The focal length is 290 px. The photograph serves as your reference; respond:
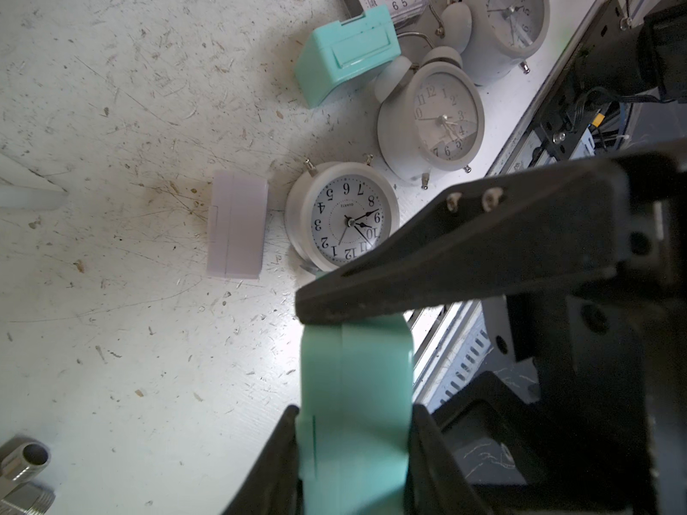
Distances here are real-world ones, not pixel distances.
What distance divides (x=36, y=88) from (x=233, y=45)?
119 millimetres

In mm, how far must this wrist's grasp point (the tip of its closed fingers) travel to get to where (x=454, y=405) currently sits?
45

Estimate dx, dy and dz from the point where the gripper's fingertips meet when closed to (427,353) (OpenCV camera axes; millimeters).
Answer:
(86, 45, 207)

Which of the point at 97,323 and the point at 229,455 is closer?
the point at 97,323

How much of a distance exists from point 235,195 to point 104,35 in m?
0.132

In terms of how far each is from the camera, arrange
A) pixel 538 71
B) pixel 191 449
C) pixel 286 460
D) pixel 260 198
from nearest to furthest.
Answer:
pixel 286 460
pixel 260 198
pixel 191 449
pixel 538 71

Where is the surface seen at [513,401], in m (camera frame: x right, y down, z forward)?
(0.063, 0.050, 0.104)

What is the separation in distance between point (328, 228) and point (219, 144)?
0.323ft

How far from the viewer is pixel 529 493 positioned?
7.7cm

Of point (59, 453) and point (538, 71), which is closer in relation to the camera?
point (59, 453)

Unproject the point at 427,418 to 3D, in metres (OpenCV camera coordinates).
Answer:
(0.024, 0.044, 0.082)

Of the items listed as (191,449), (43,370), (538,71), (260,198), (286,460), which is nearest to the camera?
(286,460)

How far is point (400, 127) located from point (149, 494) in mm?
330

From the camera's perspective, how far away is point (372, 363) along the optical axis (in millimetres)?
72

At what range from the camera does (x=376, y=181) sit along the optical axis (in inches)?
8.37

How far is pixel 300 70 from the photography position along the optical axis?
213 mm

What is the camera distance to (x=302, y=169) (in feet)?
0.782

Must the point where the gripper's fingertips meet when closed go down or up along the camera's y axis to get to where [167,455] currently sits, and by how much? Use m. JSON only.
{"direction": "down", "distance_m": 0.093}

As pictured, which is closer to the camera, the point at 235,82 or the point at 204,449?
the point at 235,82

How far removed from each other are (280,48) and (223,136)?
3.05 inches

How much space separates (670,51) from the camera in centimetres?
24.5

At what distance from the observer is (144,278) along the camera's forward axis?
21.0 centimetres

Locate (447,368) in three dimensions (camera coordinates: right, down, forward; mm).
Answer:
(115, 114, 312)

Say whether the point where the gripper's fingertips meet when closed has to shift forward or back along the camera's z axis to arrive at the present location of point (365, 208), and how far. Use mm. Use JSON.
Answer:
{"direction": "forward", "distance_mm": 126}

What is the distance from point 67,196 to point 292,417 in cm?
20.3

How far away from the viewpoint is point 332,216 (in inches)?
8.43

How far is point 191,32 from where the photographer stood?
20.2 centimetres
